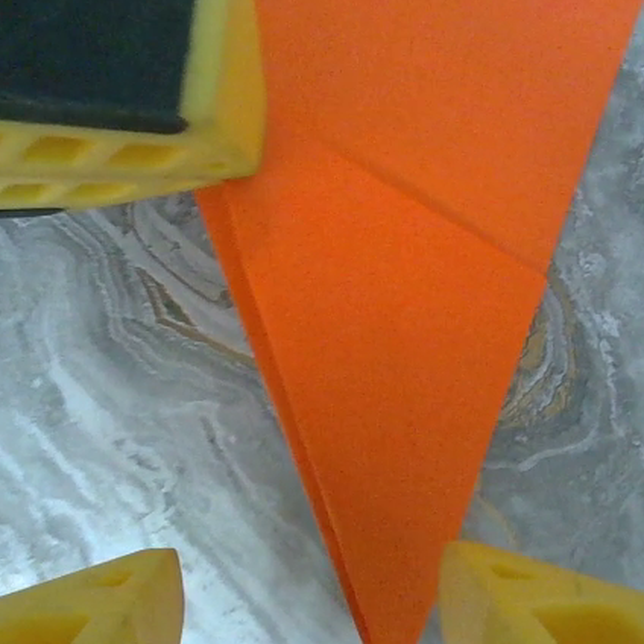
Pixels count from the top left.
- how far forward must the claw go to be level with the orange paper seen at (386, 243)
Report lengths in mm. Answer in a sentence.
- Only counting the approach direction, the orange paper seen at (386, 243) is forward of the fingertip plane by 70 millimeters.
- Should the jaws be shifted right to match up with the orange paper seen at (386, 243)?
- Yes.
